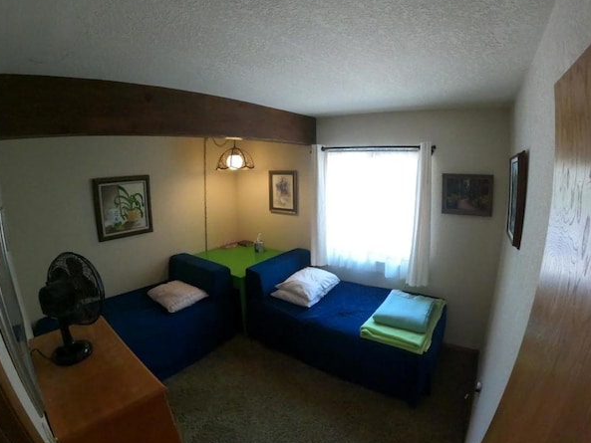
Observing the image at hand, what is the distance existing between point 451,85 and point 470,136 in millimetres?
963

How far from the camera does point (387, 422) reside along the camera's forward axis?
2.08m

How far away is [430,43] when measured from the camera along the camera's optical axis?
44.5 inches

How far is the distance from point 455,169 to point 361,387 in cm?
210

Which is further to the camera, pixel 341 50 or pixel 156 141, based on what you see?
pixel 156 141

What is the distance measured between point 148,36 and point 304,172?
100 inches

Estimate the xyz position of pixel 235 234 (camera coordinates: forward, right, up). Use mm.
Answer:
(4308, -875, -194)

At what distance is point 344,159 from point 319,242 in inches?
38.0

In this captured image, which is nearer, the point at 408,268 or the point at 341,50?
the point at 341,50

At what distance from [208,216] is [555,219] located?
3.67 m

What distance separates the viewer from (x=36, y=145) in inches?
100

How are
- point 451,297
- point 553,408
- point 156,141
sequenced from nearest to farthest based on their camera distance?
point 553,408, point 451,297, point 156,141

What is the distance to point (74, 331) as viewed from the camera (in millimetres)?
1797

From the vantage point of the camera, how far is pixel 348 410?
2191 millimetres

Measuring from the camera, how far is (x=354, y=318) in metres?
2.61

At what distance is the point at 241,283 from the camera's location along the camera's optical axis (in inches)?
124

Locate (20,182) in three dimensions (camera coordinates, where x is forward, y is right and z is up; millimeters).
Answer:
(2493, -2282, 321)

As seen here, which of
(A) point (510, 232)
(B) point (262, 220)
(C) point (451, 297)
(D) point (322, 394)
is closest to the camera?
(A) point (510, 232)

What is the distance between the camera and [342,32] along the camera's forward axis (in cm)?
103

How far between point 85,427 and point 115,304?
6.61ft

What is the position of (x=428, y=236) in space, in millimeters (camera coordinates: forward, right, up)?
(2692, 1255, -143)

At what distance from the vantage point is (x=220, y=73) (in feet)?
4.90

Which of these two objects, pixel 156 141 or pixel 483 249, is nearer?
pixel 483 249
